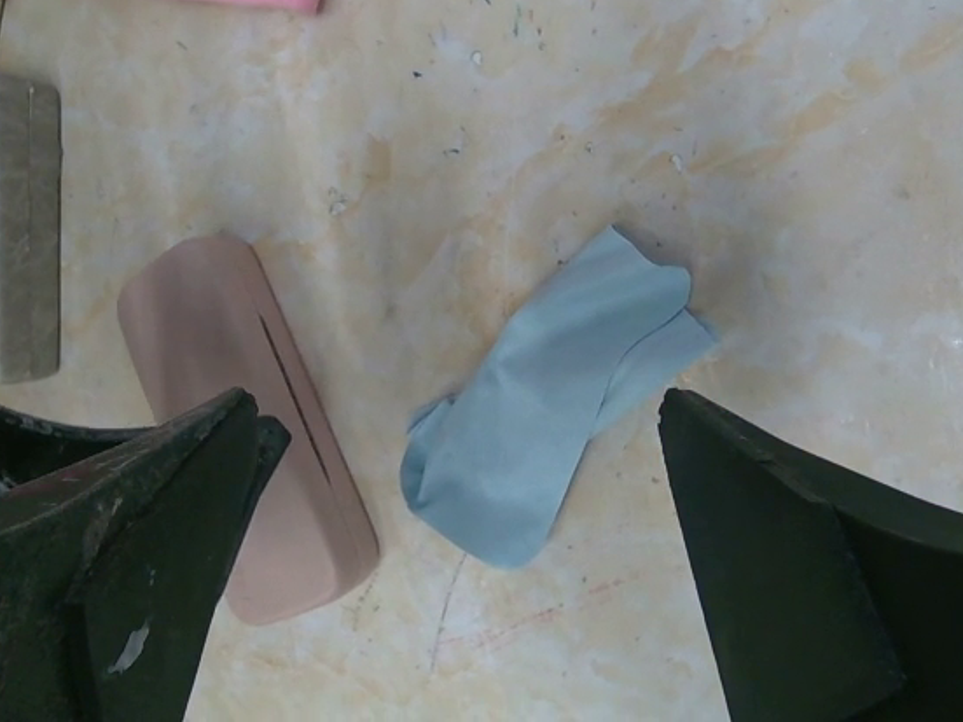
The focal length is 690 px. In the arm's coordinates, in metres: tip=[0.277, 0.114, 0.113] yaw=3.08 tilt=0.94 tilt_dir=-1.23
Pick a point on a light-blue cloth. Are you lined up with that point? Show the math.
Light-blue cloth: pixel (607, 333)
Spot straight below the gripper: (591, 360)
Error right in the picture: about 0.004 m
Error up in the picture: about 0.009 m
Picture right, in the arm's axes = (cos(yaw), sin(yaw)) = (cos(3.08), sin(3.08)) = (-0.998, 0.062)
Picture up, in the arm's axes = (-sin(yaw), cos(yaw)) = (-0.062, -0.998)
Move = error right * picture right + error up * picture up = 0.004 * (-0.998, 0.062) + 0.009 * (-0.062, -0.998) = (-0.005, -0.009) m
Target = tip + move = (0.277, 0.114) + (-0.005, -0.009) = (0.272, 0.105) m
Length of the move = sqrt((-0.005)^2 + (-0.009)^2) = 0.010 m
Lined up (within 0.02 m)? 0.010 < 0.02, so yes
